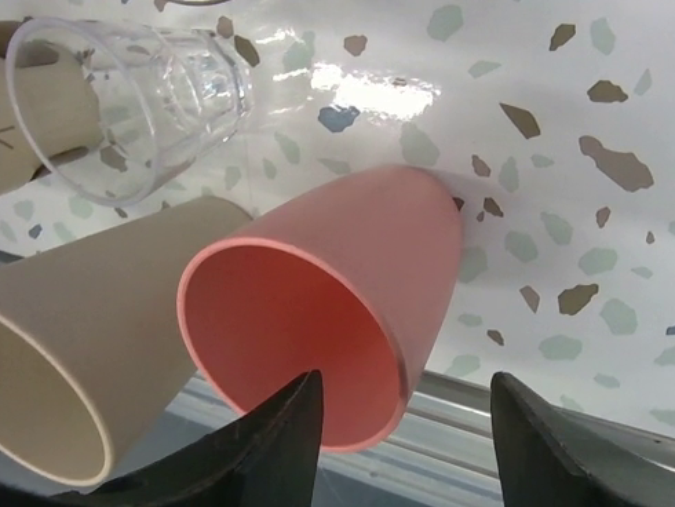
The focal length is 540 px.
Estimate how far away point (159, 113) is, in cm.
19.2
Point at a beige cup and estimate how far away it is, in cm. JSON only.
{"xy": [69, 352], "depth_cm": 17.3}
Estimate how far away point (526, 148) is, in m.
0.210
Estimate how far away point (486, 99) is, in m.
0.206
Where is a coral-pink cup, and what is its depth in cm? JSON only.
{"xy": [329, 298], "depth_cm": 22.1}
